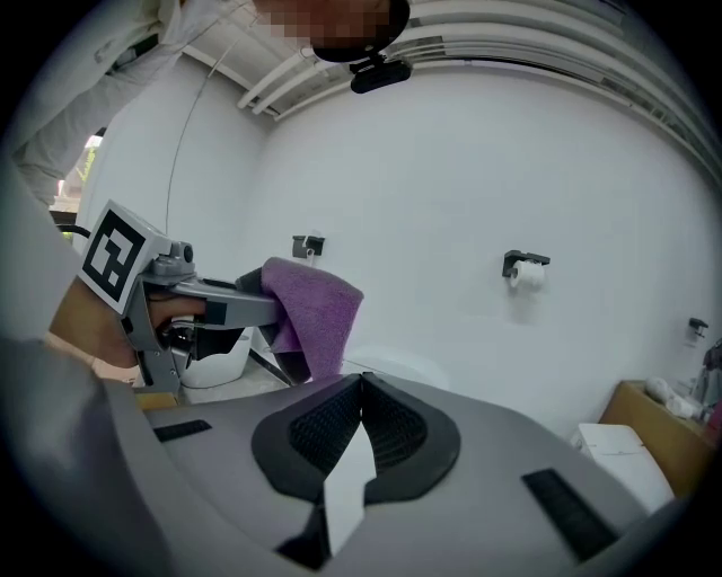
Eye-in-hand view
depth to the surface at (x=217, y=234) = 50.6 inches
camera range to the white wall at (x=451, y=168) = 26.5 inches
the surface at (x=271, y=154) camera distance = 49.6 inches
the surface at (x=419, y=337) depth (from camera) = 29.9 inches
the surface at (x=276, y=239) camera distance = 45.7 inches
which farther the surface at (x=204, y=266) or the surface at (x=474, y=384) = the surface at (x=204, y=266)
